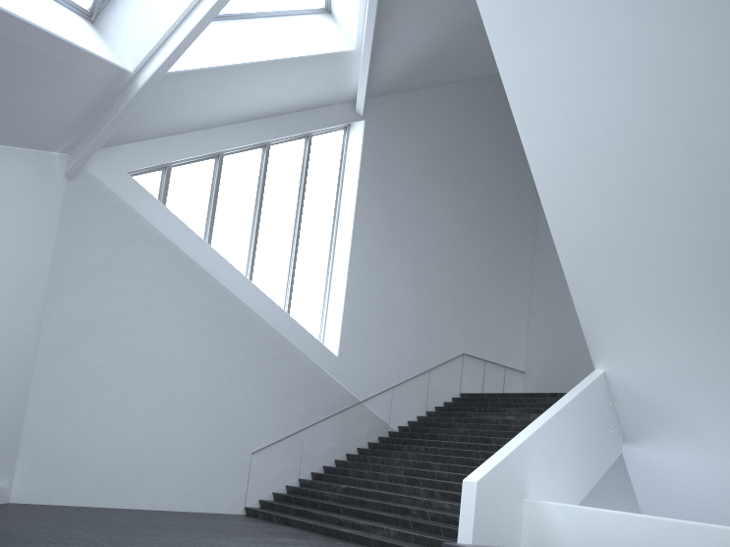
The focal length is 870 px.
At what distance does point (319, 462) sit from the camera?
64.3 ft

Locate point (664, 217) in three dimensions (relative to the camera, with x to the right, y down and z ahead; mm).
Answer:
(4443, -825, 13259)

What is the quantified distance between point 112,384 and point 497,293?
13.4m

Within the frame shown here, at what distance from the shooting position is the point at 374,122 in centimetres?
2180

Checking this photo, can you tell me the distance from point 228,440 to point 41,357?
14.9ft

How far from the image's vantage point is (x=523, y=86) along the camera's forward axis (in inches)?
539

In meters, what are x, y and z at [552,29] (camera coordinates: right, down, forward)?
(2.60, -3.38, 12.42)

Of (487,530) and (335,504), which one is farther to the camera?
(335,504)

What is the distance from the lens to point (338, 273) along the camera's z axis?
20865 millimetres

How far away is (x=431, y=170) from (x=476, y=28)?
12.5 feet

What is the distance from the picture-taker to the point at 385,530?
1436 centimetres

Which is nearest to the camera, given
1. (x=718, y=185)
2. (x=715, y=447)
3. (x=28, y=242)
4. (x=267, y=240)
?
(x=718, y=185)

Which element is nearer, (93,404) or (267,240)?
(93,404)

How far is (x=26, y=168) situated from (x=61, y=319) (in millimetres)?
2929

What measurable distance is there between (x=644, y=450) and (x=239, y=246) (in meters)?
9.63

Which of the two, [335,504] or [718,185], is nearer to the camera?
[718,185]

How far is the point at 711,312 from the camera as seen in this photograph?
1391 cm

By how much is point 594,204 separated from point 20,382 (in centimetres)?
972

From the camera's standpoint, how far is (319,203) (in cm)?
2098

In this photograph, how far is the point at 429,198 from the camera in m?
23.4

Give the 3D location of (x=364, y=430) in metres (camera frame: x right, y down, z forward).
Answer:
(-0.03, 3.78, 20.83)

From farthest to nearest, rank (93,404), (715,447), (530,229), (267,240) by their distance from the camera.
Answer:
(530,229) → (267,240) → (715,447) → (93,404)

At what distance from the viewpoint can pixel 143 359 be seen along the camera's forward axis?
16054 mm
